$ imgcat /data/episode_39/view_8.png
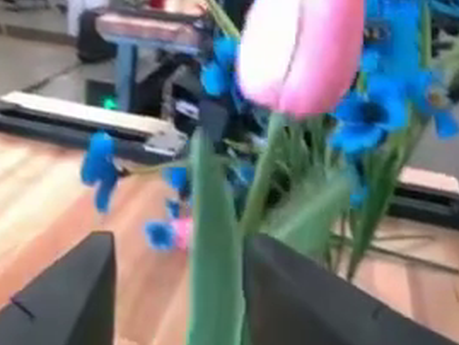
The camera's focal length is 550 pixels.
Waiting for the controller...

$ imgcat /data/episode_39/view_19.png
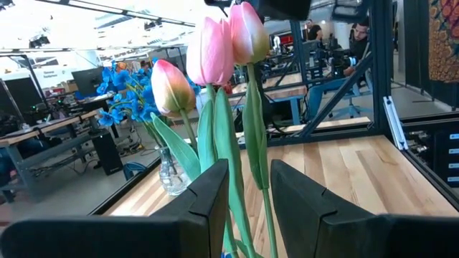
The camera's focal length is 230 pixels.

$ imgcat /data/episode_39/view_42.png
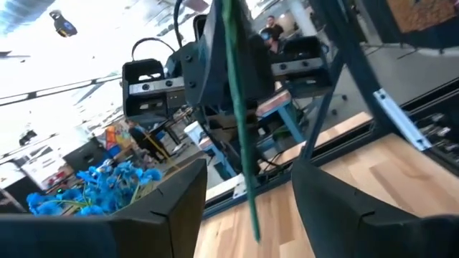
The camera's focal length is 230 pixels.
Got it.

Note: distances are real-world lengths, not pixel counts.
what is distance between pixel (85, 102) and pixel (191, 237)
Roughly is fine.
My estimate is 489 centimetres.
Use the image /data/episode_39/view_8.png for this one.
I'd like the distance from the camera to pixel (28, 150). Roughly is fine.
The camera is 78 centimetres from pixel (28, 150).
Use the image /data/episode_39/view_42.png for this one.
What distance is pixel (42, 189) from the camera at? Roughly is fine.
It's about 356 centimetres away.
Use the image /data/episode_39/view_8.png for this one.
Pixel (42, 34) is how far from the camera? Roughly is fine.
Pixel (42, 34) sits about 496 centimetres away.
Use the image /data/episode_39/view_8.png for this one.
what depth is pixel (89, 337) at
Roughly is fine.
7 centimetres.
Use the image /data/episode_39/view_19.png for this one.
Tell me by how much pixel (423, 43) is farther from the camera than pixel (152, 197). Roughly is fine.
Estimated 258 centimetres.
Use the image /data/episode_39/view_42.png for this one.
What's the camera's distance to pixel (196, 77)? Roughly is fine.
It's roughly 19 centimetres from the lens.
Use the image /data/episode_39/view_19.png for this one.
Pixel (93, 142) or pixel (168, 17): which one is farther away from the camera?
Pixel (168, 17) is the more distant one.
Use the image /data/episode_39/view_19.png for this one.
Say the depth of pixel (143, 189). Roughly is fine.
Its depth is about 67 centimetres.
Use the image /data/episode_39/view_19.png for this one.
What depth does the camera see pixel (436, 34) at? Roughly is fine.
Roughly 296 centimetres from the viewpoint.
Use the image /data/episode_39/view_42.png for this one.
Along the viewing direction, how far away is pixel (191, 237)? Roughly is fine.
It's about 8 centimetres away.
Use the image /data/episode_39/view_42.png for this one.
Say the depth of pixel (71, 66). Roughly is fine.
Pixel (71, 66) sits about 360 centimetres away.
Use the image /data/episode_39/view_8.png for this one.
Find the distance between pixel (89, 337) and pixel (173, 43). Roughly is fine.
Around 182 centimetres.
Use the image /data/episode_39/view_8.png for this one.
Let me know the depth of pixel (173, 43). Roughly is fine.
Approximately 183 centimetres.
